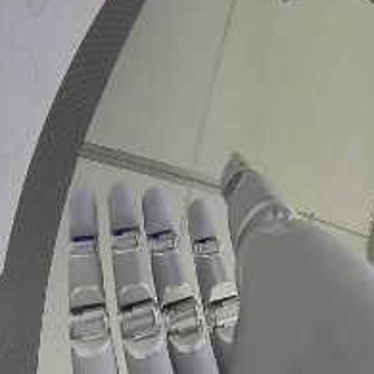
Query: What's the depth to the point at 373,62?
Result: about 92.1cm
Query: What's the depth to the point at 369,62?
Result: about 92.0cm
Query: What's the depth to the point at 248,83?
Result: about 95.9cm
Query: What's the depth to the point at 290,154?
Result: about 96.7cm
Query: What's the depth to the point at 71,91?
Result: about 30.1cm
